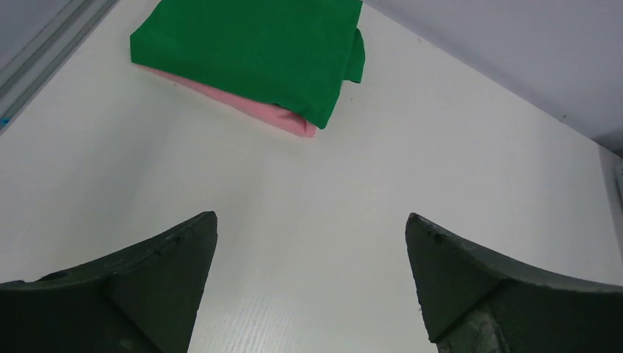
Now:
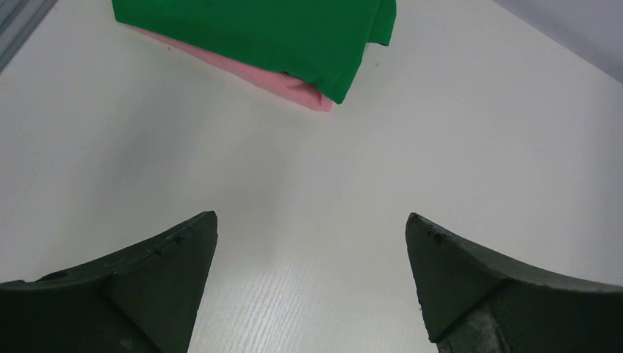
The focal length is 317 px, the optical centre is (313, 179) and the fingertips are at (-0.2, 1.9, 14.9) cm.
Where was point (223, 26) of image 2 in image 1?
[224, 66]
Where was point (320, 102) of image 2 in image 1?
[305, 129]
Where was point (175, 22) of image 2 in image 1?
[184, 63]
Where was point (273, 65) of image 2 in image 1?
[266, 97]
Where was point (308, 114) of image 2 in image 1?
[293, 139]
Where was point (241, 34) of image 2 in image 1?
[239, 72]
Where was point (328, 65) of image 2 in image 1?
[312, 97]
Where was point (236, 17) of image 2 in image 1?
[236, 59]
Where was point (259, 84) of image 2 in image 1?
[252, 114]
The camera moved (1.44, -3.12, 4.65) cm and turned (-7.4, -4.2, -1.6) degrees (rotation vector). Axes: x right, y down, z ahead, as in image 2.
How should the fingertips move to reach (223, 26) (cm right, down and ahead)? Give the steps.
Same point in image 1: (224, 66)
Lens distortion: small
Without the rotation = (224, 66) rotated by (7.4, 4.2, 1.6) degrees = (248, 18)
Shift in x = 248 - 223 = 25 px
Pixels from centre = 248 - 313 = -65 px
Depth = (focal length * move right - pixels from centre * move ahead) / shift = (317 * 1.44 - (-65) * 4.65) / 25 = (456.48 - (-302.25)) / 25 = 758.73 / 25 = 30.3 cm
Right of the camera: about -8.6 cm
Down from the camera: about -14.8 cm
Offset = (right, down, depth) - fingertips = (-8.6, -14.8, 30.3) - (-0.2, 1.9, 14.9) = (-8.4, -16.7, 15.4) cm
Would closing now pinch that exact spot? no
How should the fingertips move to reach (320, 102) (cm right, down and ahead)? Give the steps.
Same point in image 1: (305, 129)
Lens distortion: small
Without the rotation = (305, 129) rotated by (7.4, 4.2, 1.6) degrees = (330, 86)
Shift in y = 86 - 102 = -16 px
Pixels from centre = 86 - 179 = -93 px
Depth = (focal length * move down - pixels from centre * move ahead) / shift = (317 * (-3.12) - (-93) * 4.65) / (-16) = (-989.04 - (-432.45)) / (-16) = -556.59 / (-16) = 34.8 cm
Right of the camera = (x - centre x) * depth / focal length = (320 - 313) * 34.8 / 317 = 0.8 cm
Down from the camera = (y - centre y) * depth / focal length = (102 - 179) * 34.8 / 317 = -8.5 cm
Offset = (right, down, depth) - fingertips = (0.8, -8.5, 34.8) - (-0.2, 1.9, 14.9) = (1.0, -10.4, 19.9) cm
Would closing now pinch that exact spot? no
